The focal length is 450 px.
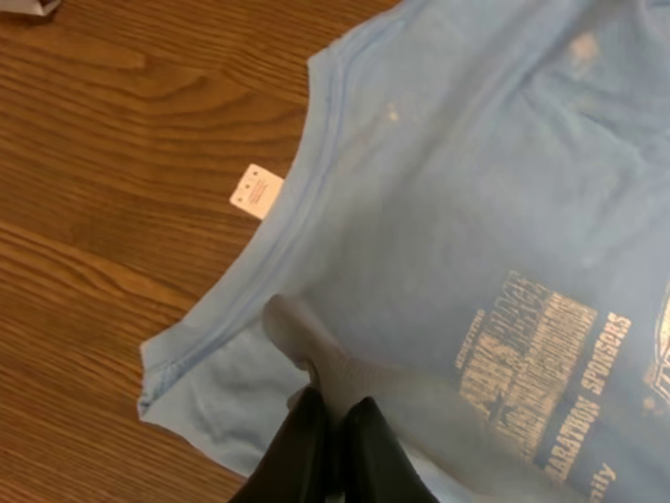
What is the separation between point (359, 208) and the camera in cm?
25.7

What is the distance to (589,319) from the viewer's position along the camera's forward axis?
0.795ft

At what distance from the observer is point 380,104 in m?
0.262

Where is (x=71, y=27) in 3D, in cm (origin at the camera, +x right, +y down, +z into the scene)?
(-16.3, -13.9, 27.9)

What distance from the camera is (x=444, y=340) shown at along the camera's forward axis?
24.6cm

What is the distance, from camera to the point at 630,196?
0.812ft

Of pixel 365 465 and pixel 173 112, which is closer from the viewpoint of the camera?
pixel 365 465

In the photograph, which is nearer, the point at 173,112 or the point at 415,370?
the point at 415,370

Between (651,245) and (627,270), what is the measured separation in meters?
0.019

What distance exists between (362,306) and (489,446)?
0.328 ft

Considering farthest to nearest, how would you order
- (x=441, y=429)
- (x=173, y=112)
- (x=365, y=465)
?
(x=173, y=112) > (x=441, y=429) > (x=365, y=465)

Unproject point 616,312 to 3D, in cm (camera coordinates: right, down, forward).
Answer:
(15.2, 3.3, 24.2)

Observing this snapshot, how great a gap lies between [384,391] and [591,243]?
13.9 cm

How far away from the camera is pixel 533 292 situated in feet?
0.807

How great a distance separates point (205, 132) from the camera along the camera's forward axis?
26.7 centimetres

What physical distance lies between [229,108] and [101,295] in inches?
5.19

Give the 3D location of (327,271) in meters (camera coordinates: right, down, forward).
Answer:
(-0.004, 0.011, 0.254)

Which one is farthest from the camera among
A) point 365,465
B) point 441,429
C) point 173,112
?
point 173,112

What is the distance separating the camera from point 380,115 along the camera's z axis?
26.1cm

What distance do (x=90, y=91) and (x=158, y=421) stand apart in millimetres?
199

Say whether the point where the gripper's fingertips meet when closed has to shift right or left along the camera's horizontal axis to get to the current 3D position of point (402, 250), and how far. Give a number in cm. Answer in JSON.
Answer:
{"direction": "right", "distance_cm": 3.8}

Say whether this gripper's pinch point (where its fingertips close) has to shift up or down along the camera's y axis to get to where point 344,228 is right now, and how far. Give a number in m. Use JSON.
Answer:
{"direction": "up", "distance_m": 0.047}

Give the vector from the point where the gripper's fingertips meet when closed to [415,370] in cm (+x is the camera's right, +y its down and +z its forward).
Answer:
(4.4, 3.1, 15.0)

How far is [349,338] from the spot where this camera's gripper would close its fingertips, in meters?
0.155

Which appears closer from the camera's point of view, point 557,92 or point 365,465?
point 365,465

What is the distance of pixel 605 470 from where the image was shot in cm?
23.4

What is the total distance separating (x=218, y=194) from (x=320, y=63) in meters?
0.097
